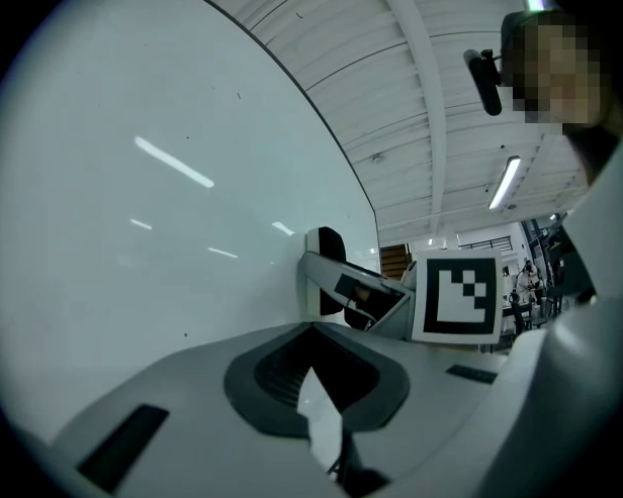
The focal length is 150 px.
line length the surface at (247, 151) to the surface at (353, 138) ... 1757 mm.
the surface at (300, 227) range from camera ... 209 mm.
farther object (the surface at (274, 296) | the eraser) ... The eraser.
